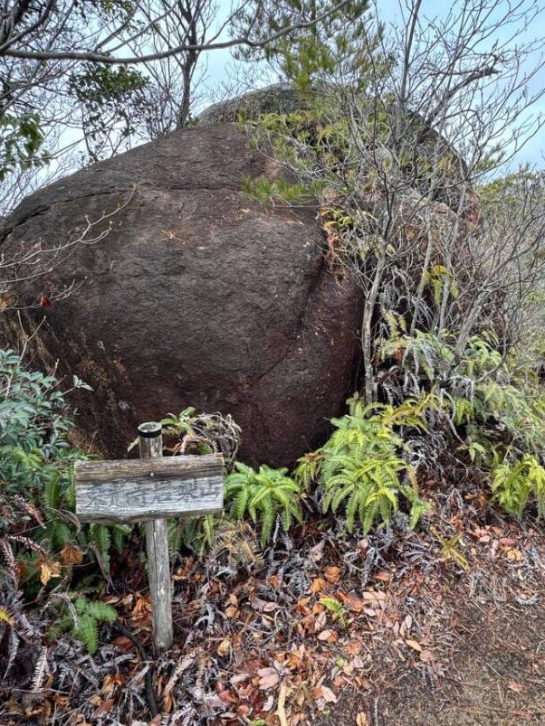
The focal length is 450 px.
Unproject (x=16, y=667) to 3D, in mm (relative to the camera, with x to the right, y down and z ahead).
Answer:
(-1245, 1492, 2356)

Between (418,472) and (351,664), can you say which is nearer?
(351,664)

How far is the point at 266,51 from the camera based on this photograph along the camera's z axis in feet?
10.0

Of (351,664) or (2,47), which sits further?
(351,664)

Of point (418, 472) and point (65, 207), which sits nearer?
point (418, 472)

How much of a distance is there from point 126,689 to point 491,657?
6.55 ft

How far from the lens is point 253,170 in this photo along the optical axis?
4.69 metres

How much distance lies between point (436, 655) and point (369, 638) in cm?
38

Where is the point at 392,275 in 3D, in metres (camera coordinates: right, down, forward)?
(1.07, -0.79, 3.86)

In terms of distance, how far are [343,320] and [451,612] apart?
2206 millimetres

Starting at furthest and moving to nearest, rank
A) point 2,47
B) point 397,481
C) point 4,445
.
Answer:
point 397,481, point 4,445, point 2,47

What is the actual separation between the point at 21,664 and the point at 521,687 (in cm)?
257

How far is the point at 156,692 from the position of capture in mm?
2465

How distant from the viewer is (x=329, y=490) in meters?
3.06

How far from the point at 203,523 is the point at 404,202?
297 cm

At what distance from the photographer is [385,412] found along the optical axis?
3.49m

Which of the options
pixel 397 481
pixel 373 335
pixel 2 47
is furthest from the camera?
pixel 373 335

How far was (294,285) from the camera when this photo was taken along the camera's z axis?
143 inches

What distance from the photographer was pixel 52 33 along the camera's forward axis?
3254 millimetres

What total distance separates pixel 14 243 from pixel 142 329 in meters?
1.79

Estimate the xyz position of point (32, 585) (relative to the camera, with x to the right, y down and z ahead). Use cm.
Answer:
(-128, 119, 256)

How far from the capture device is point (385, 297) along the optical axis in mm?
3857

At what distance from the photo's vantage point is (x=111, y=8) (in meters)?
5.24
